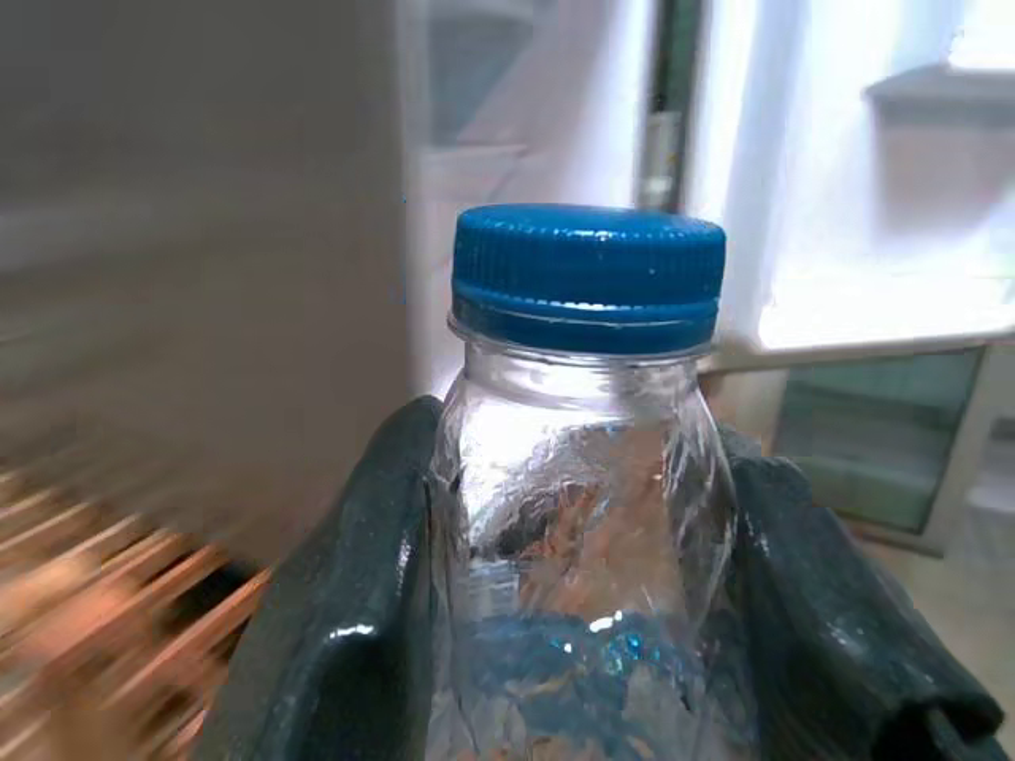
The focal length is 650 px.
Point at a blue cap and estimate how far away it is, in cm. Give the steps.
Position in the image: (559, 278)
Endpoints: (454, 269), (718, 290)
Size in pixels = √((718 - 454)² + (290 - 269)²) = 265 px
Real size ≈ 2.9 cm
Distance = focal length · real size / size in pixels = 650 · 2.9 / 265 = 7.1 cm
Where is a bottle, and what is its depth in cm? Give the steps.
Position in the image: (611, 419)
Endpoints: (435, 481), (728, 486)
Size in pixels = √((728 - 435)² + (486 - 481)²) = 293 px
Real size ≈ 3.3 cm
Distance = focal length · real size / size in pixels = 650 · 3.3 / 293 = 7.3 cm
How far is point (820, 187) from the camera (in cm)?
56.1
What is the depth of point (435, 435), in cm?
7.7
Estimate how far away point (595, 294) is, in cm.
6.6
